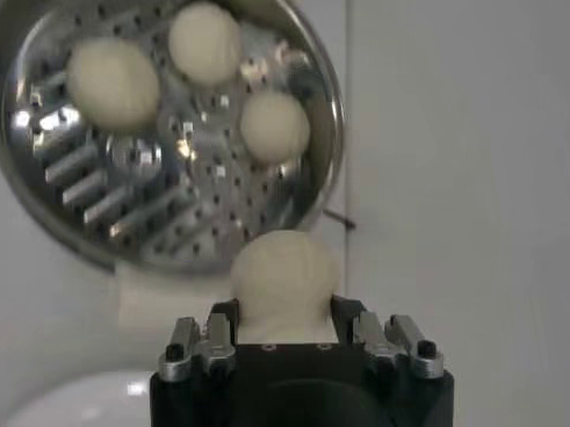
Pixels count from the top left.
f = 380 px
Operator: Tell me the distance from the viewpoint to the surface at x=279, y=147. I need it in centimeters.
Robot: ~39.4 cm
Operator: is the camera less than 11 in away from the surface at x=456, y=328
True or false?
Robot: False
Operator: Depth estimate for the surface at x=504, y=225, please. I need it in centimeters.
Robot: ~70.9 cm
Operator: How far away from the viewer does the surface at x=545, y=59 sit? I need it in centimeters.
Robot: ~85.3 cm
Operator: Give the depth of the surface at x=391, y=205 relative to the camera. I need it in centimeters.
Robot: ~60.0 cm
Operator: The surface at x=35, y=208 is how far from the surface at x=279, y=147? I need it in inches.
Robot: ~8.9 in
